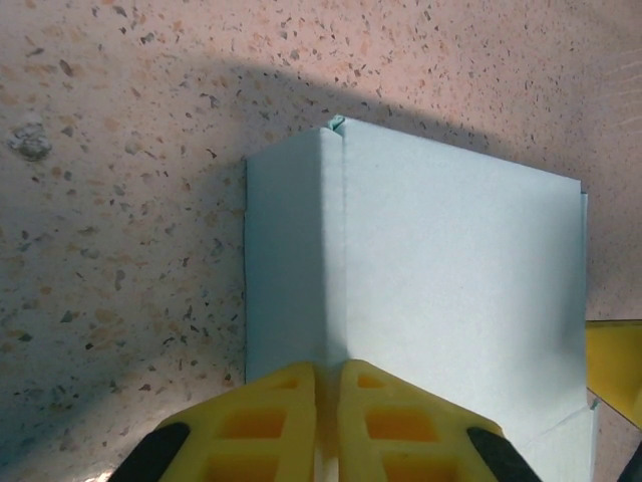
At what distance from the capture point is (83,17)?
94mm

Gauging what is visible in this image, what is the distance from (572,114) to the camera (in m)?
0.28

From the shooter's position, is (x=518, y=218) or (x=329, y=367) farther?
(x=518, y=218)

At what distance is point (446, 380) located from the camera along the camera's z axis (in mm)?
114

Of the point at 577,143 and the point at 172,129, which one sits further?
the point at 577,143

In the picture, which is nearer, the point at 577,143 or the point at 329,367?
the point at 329,367

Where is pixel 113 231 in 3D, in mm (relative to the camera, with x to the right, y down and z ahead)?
(-52, -2, 98)

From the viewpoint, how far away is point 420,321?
0.11 meters

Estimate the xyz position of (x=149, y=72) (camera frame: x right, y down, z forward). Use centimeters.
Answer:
(-4.6, -4.5, 10.3)

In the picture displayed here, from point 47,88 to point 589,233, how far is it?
0.35 m

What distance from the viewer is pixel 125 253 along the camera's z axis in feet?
0.33

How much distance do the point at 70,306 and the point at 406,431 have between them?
80 mm

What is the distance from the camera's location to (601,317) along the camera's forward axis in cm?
31.5

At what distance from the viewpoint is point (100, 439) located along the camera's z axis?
9.5 cm

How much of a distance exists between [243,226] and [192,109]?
0.04m

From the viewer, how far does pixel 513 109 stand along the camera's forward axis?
8.95 inches

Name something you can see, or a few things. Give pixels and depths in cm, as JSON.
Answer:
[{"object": "paper box", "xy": [441, 291], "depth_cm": 11.3}]
